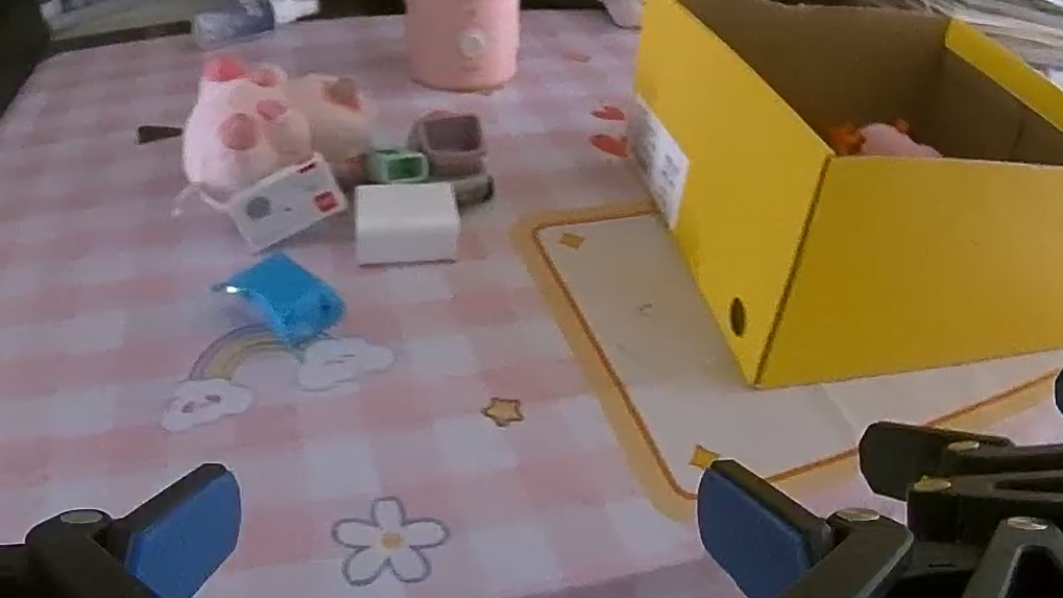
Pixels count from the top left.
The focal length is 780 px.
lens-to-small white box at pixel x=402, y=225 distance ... 38.8 centimetres
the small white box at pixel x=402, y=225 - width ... 5.2 centimetres
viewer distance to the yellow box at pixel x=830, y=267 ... 29.2 centimetres
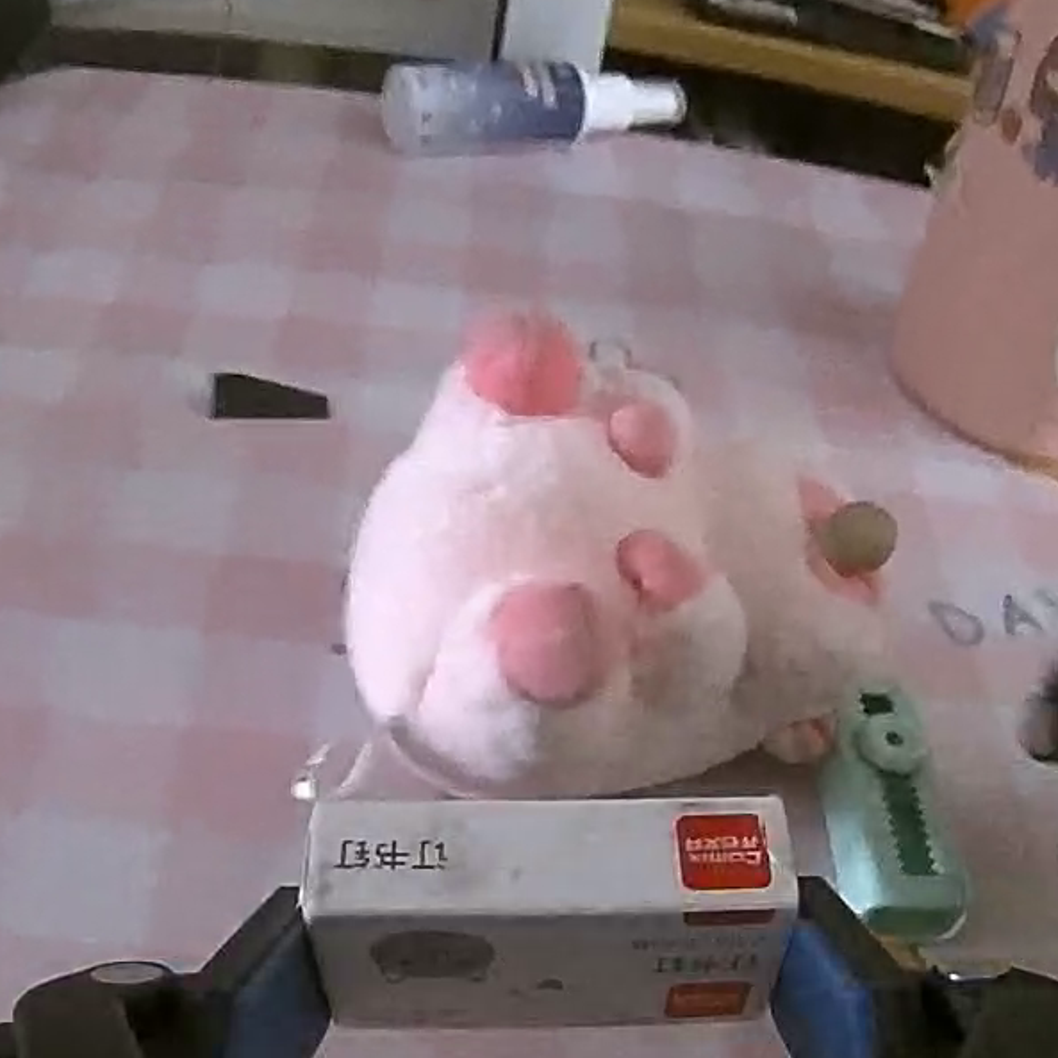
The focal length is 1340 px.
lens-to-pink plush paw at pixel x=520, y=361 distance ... 24.7 centimetres
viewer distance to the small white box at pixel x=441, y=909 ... 12.3 centimetres
